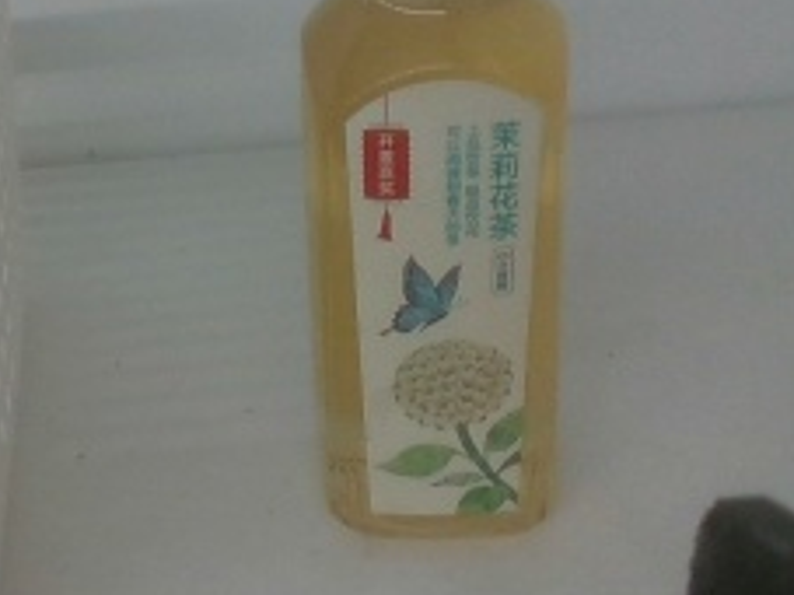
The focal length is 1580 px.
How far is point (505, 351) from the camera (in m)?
0.373
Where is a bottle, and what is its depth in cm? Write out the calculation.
Pixel: (431, 29)
Edges: (306, 110), (564, 110)
Apparent span = 564 - 306 = 258 px
Actual span ≈ 5.7 cm
Depth = focal length × actual span / apparent span = 1580 × 5.7 / 258 = 34.9 cm
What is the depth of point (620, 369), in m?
0.472
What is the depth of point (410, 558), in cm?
40.5
